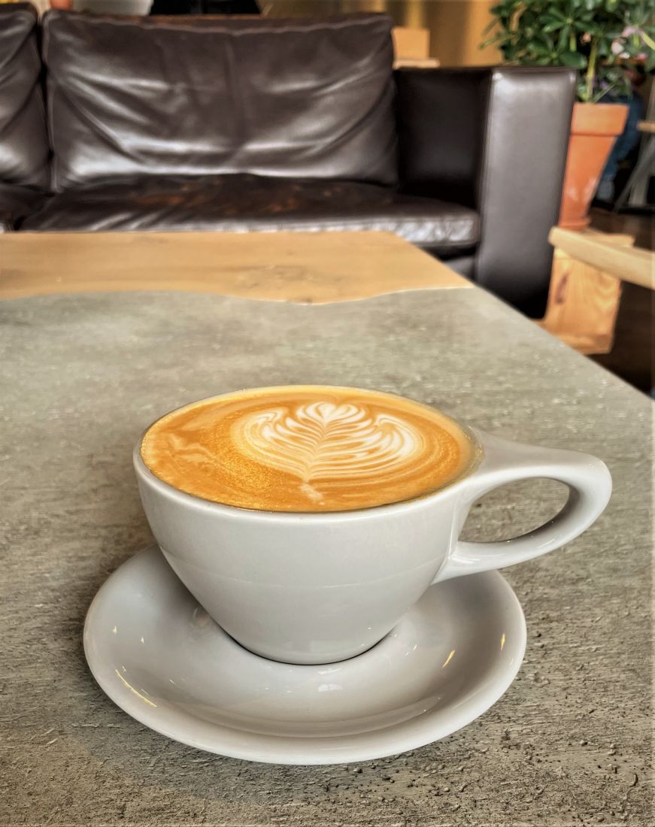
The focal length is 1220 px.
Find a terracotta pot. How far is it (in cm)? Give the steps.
Position in the image: (589, 158)
Edge pixels: (569, 229), (604, 104)
Size in the image = sqrt((604 - 569)**2 + (229 - 104)**2) = 130 px
Physical size ~ 25.3 cm
Depth = focal length * physical size / size in the image = 1220 * 25.3 / 130 = 237.4 cm
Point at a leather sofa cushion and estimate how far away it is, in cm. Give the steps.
Position in the image: (258, 207)
Edge pixels: (30, 217), (477, 217)
Size in the image = 477 - 30 = 447 px
Physical size ~ 73.1 cm
Depth = focal length * physical size / size in the image = 1220 * 73.1 / 447 = 199.5 cm
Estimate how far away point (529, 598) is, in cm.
92.1
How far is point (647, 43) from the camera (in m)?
2.436
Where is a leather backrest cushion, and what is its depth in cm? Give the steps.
Position in the image: (219, 96)
Edge pixels: (48, 93), (392, 98)
Size in the image = sqrt((392 - 48)**2 + (98 - 93)**2) = 344 px
Physical size ~ 63.4 cm
Depth = focal length * physical size / size in the image = 1220 * 63.4 / 344 = 224.8 cm
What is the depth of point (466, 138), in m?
2.076
